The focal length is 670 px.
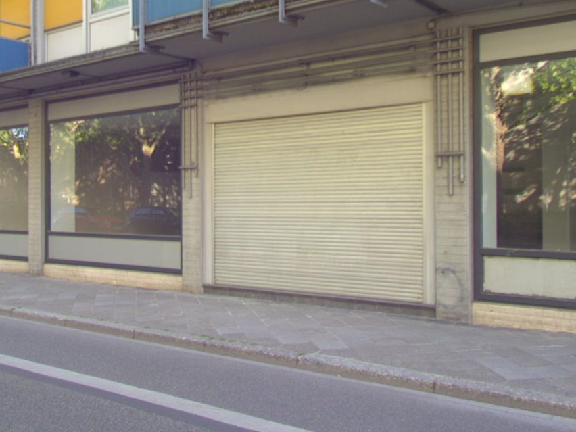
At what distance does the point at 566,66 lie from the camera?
8441mm

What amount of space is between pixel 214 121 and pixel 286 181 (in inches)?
62.2

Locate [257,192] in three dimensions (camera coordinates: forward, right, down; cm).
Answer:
(990, -46, -34)

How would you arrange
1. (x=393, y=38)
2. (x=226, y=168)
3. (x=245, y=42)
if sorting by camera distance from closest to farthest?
(x=393, y=38) → (x=245, y=42) → (x=226, y=168)

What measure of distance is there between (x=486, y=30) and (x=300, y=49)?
2396 millimetres

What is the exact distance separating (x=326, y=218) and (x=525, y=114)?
5.51 m

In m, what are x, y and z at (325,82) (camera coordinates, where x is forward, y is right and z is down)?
(9.31, 0.49, -1.76)

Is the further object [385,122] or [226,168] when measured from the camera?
[226,168]

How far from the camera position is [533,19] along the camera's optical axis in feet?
26.1

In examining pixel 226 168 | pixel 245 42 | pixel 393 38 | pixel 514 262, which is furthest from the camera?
pixel 226 168

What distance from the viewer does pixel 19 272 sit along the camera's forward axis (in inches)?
508

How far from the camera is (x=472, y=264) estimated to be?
8248 millimetres

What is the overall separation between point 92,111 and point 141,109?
1.26 m

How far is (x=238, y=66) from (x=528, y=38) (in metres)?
3.93

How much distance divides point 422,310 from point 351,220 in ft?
4.61

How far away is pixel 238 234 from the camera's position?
1013 cm

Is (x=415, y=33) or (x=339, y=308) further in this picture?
(x=339, y=308)

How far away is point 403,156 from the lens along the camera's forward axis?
8.78m

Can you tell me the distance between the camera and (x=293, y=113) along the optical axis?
954 cm

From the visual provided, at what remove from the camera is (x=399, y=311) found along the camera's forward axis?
28.8 ft

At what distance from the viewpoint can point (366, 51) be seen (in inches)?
351

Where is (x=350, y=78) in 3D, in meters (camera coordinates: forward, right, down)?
(9.10, 0.79, -1.76)

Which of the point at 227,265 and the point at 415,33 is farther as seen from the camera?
the point at 227,265
